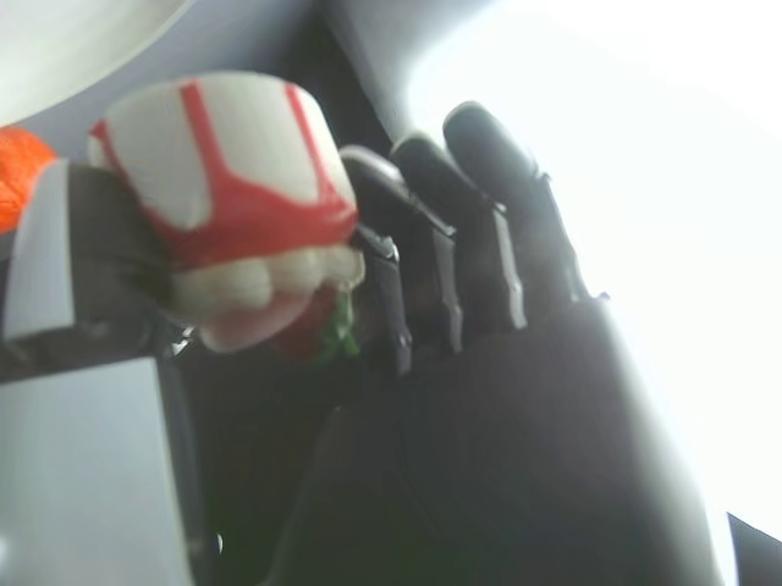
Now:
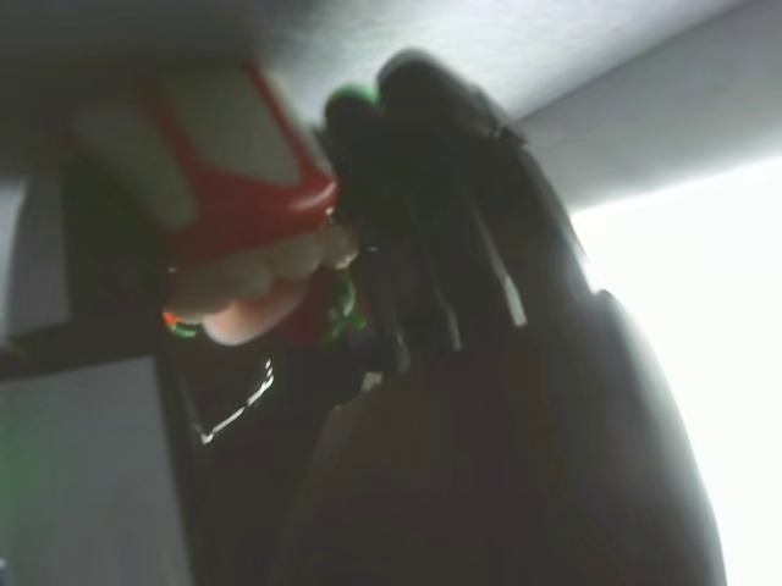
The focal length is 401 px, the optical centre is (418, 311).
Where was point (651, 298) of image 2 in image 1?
[739, 28]
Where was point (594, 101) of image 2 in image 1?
out of view
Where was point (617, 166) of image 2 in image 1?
out of view
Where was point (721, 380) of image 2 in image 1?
out of view
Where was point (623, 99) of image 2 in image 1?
out of view
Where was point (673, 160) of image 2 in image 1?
out of view
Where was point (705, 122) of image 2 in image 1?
out of view
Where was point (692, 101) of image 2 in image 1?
out of view
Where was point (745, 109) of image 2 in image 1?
out of view
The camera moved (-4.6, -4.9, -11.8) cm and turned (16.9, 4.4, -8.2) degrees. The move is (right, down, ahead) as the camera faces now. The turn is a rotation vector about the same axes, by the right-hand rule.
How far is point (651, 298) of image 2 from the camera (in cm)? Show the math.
In image 1: (739, 28)
Lens distortion: too large to triangulate
Estimated depth ≈ 38.3 cm
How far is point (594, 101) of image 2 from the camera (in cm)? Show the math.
In image 1: out of view, so can't triangulate
Estimated depth ≈ 35.6 cm
